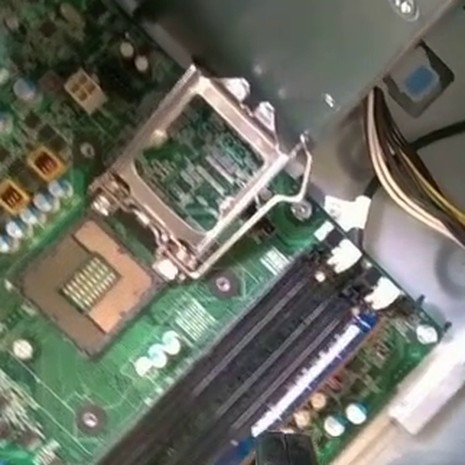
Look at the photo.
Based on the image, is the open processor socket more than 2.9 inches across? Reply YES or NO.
NO
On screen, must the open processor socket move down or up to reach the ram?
Down
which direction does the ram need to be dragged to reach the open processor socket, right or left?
Left
